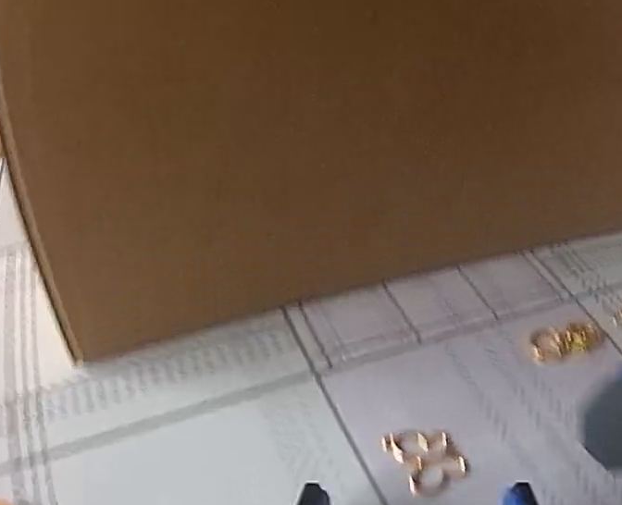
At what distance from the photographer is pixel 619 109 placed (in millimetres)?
170

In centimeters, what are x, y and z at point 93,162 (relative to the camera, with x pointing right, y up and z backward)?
(-4.9, 2.2, -12.1)

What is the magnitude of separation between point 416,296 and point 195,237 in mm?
78

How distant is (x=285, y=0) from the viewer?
113mm

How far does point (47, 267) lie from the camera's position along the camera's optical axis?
0.436 ft

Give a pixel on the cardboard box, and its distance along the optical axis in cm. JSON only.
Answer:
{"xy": [372, 115], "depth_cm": 14.1}

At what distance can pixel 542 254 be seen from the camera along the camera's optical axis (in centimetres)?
20.7

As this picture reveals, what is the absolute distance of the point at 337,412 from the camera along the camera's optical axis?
0.149 metres

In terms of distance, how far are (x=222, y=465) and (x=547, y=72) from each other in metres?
0.140

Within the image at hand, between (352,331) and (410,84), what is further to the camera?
(352,331)

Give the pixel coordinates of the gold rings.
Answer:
(563, 339)

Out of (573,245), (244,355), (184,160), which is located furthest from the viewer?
(573,245)

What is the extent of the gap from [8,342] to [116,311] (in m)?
0.048

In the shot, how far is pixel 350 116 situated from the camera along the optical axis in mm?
139

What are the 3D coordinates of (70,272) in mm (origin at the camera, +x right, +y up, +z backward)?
(-61, -3, -137)

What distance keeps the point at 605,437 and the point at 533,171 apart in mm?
107

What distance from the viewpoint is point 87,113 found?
0.113m

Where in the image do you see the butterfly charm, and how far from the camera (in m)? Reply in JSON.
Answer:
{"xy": [426, 460], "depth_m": 0.138}

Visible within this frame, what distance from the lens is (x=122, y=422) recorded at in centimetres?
14.4

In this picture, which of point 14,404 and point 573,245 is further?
point 573,245
